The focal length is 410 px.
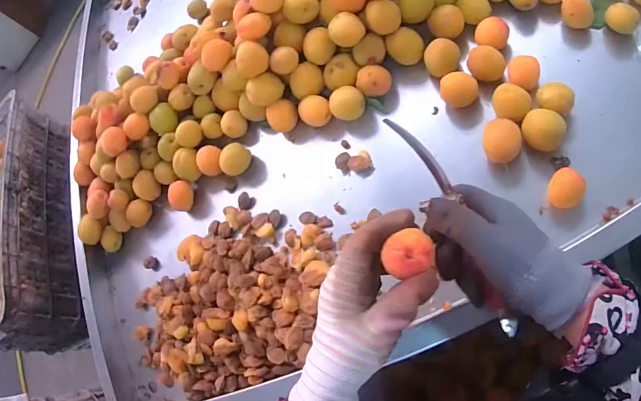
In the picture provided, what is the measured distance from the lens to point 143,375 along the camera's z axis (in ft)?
1.762

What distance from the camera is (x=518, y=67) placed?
39.7 centimetres

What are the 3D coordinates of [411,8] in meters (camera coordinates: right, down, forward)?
(0.104, -0.230, 0.438)

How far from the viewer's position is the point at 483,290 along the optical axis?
0.944 ft

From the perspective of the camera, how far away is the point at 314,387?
0.921 ft

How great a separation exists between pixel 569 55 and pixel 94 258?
30.09 inches

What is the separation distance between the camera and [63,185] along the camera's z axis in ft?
2.614

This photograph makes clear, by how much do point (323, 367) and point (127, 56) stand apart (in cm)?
77.5

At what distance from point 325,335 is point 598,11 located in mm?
508

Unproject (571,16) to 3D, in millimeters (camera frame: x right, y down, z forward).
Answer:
(292, -220, 378)

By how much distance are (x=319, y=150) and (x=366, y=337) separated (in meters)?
0.293

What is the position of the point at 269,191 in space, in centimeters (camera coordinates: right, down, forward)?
(-6.6, -1.1, 52.3)

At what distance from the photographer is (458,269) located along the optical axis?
0.291 m

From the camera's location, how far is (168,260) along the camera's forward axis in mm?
568

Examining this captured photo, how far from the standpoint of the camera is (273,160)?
0.537 metres

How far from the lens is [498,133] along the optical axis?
1.266 ft
